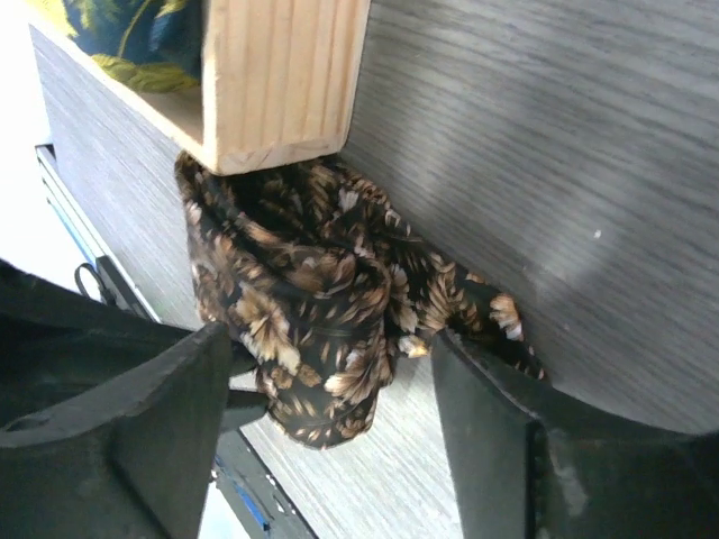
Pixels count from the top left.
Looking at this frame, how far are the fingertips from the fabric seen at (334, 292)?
Around 23 millimetres, I'd say.
